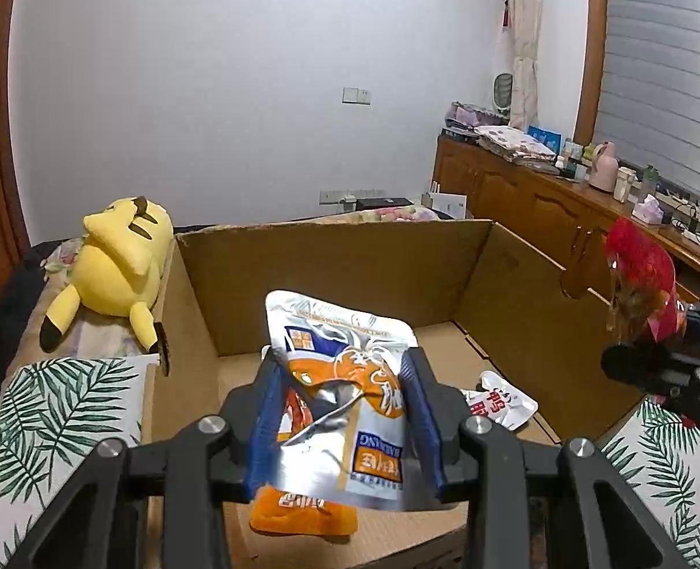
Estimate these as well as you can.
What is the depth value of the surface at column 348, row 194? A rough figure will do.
84 in
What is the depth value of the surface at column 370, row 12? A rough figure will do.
60 in
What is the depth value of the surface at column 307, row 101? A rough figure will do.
68 in
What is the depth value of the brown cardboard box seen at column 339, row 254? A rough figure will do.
12 in
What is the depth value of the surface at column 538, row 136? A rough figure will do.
66 in
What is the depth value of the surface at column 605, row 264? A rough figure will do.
47 in
